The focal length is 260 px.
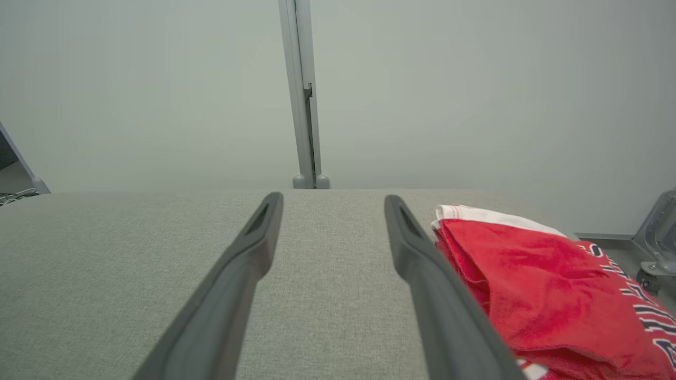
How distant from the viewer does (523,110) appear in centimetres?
61.6

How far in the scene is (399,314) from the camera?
0.245 meters

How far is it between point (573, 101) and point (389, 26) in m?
0.472

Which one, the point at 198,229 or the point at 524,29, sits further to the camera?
the point at 524,29

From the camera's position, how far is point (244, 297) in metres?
0.067

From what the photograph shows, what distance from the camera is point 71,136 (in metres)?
0.775

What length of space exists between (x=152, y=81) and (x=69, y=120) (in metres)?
0.342

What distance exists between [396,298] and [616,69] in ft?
2.435

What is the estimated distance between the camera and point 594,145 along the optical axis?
0.638 meters

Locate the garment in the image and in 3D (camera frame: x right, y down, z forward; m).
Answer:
(533,280), at (0.168, 0.080, 0.215)

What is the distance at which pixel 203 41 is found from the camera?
0.609 meters

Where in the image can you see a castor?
[648,278]

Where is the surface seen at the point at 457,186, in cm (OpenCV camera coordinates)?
(34.4, -0.2, 73.4)

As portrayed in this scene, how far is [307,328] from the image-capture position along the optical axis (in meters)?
0.236

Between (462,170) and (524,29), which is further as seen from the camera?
(462,170)

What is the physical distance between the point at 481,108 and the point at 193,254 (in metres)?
0.671

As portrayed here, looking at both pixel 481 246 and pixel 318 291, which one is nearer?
pixel 481 246

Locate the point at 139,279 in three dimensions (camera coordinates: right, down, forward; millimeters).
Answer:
(-225, 107, 288)

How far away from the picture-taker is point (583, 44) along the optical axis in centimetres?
53.3
